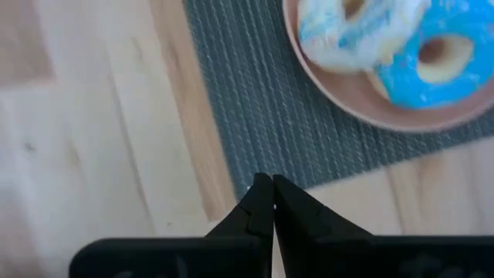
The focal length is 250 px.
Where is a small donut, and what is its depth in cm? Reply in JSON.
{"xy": [353, 31], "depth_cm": 15.3}
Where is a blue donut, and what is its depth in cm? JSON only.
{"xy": [457, 18], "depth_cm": 15.4}
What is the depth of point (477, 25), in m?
0.15
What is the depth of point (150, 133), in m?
0.20
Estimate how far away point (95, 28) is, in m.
0.20
